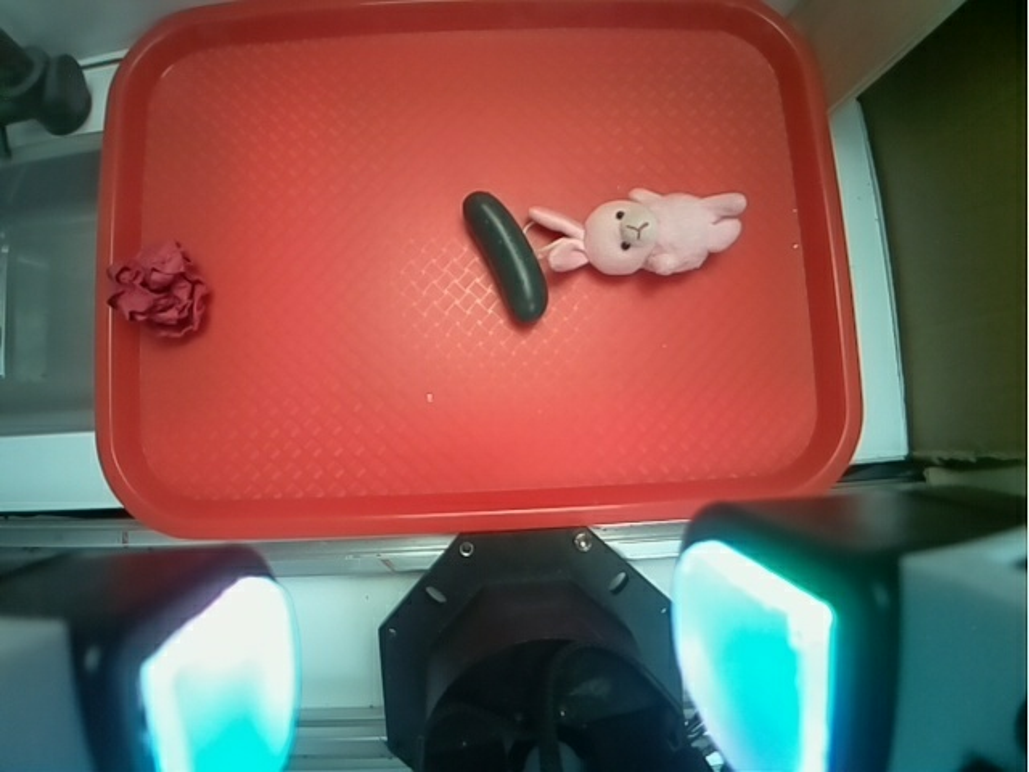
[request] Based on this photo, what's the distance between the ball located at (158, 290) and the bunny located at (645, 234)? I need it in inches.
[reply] 10.1 in.
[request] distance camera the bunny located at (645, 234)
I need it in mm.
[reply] 262 mm.
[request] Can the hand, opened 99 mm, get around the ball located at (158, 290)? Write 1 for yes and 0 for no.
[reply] 1
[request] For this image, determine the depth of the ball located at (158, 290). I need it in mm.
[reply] 275 mm.
